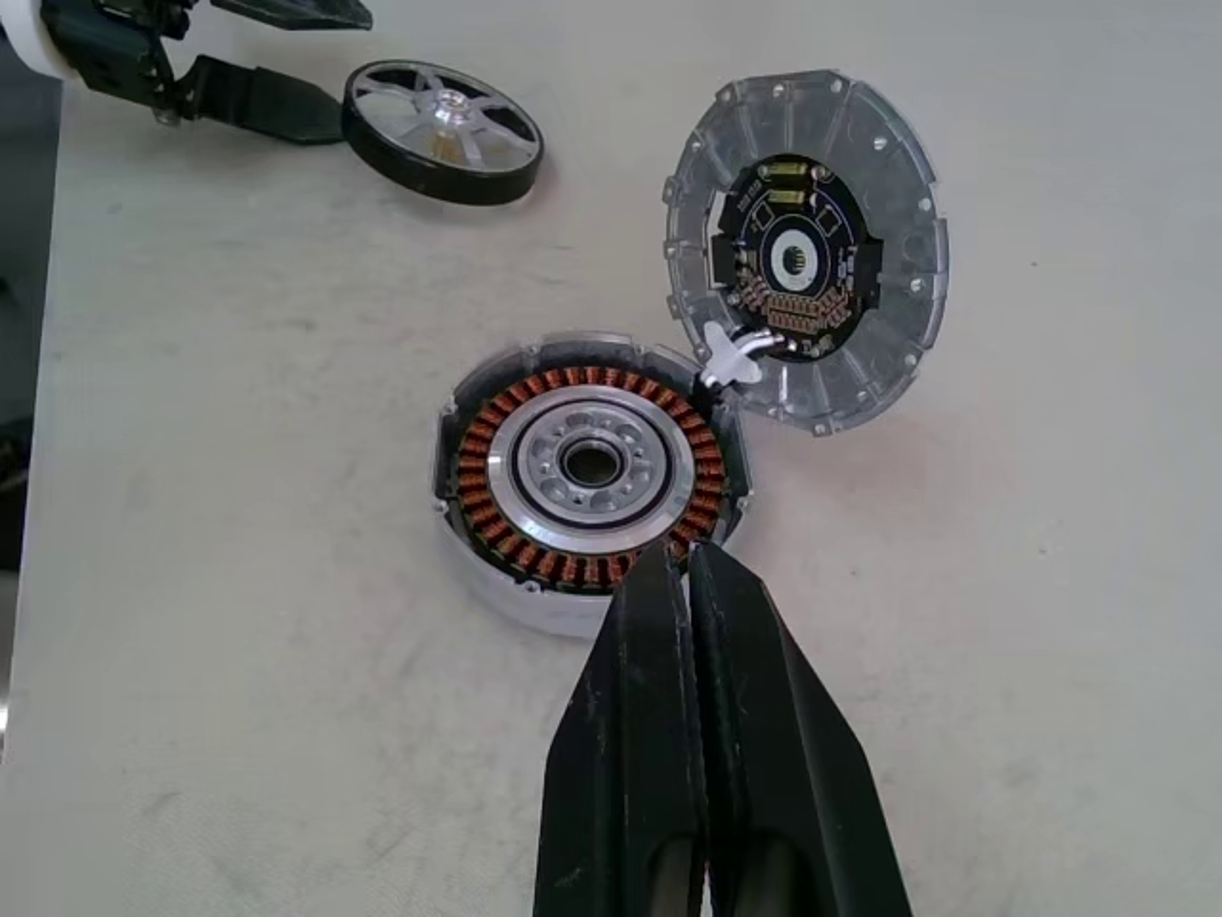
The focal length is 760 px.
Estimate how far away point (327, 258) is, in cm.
29.7
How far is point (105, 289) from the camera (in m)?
0.280
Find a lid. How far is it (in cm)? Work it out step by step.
Location: (804, 224)
Edges: (793, 75), (820, 435)
Size in pixels = sqrt((820 - 793)**2 + (435 - 75)**2) = 361 px
Real size ~ 8.6 cm
Distance = focal length * real size / size in pixels = 760 * 8.6 / 361 = 18.1 cm
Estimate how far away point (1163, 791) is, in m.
0.194
